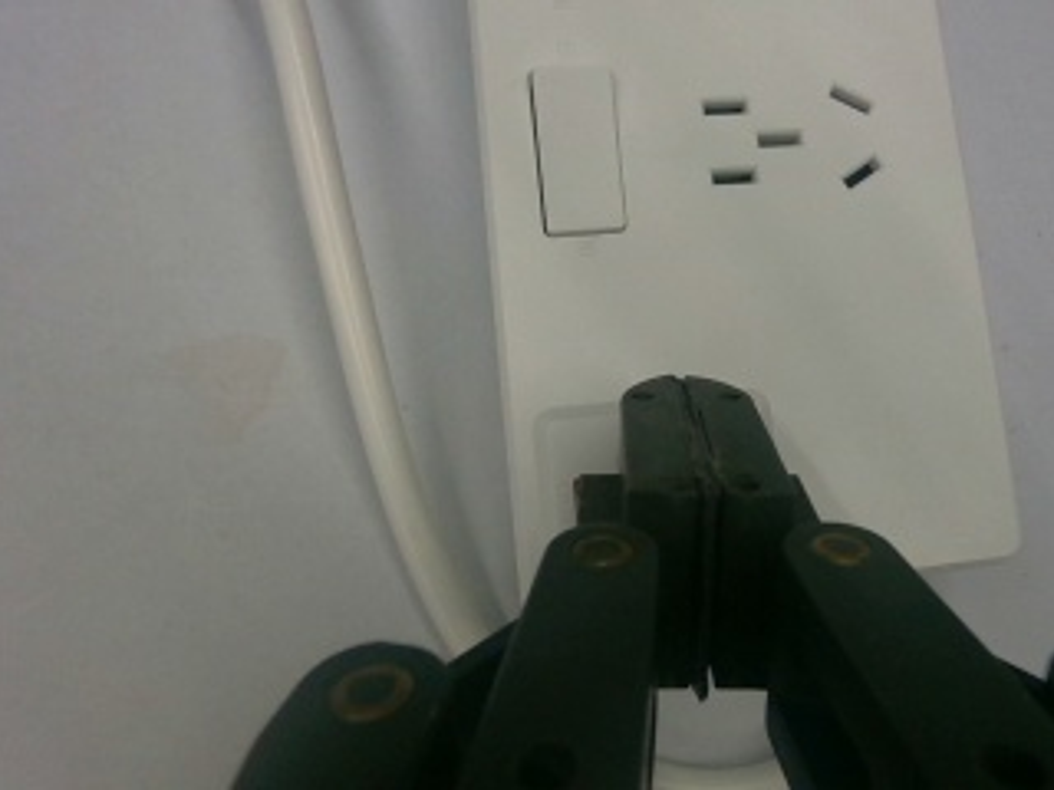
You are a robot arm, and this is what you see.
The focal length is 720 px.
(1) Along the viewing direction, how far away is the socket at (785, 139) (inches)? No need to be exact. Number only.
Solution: 5
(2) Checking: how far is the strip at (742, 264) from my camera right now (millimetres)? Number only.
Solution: 120
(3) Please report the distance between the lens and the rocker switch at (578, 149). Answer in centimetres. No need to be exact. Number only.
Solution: 12
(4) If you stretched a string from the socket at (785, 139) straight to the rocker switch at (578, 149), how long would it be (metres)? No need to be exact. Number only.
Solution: 0.04
